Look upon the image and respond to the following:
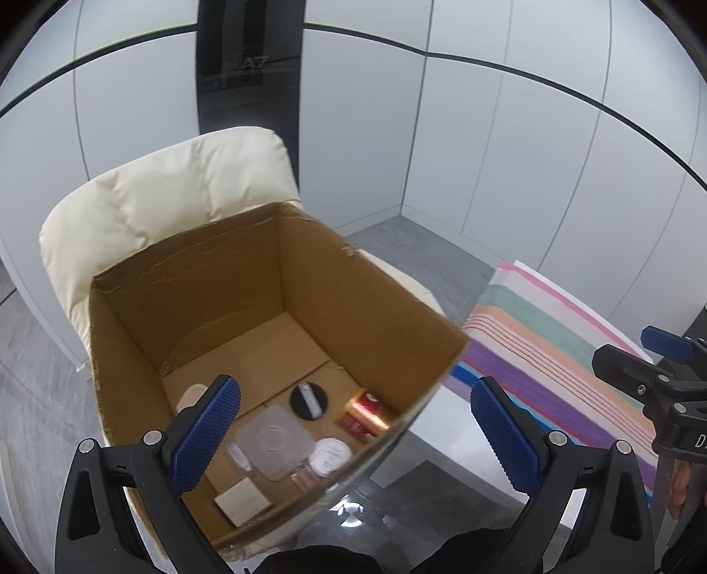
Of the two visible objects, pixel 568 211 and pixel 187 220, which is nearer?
pixel 187 220

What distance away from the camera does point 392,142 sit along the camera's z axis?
128.4cm

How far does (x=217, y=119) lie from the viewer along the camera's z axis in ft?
2.200

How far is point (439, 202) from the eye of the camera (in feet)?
4.781

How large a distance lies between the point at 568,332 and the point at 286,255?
22.84 inches

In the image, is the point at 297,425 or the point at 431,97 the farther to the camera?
the point at 431,97

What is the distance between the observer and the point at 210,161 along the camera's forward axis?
0.427 metres

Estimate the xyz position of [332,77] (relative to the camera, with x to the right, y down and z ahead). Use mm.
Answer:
(-82, -808, 838)

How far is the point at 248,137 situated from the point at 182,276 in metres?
0.308

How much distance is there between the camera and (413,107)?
122.4 cm

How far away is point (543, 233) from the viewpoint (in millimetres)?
1070

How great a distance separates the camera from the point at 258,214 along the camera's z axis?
0.343 m

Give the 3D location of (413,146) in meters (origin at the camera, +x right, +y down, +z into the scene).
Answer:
(0.339, -0.805, 1.403)

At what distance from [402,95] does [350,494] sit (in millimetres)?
1625

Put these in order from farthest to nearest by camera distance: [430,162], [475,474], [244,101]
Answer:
[430,162], [244,101], [475,474]

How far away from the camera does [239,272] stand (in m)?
0.376

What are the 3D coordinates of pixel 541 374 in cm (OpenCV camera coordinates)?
(32.4, 14.7, 37.8)

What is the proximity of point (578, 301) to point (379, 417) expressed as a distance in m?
0.602

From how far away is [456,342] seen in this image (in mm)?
221

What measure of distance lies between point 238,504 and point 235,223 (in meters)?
0.338

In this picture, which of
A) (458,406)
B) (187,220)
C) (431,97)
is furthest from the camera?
(431,97)

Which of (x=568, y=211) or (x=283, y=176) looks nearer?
(x=283, y=176)

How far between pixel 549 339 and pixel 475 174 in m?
1.053
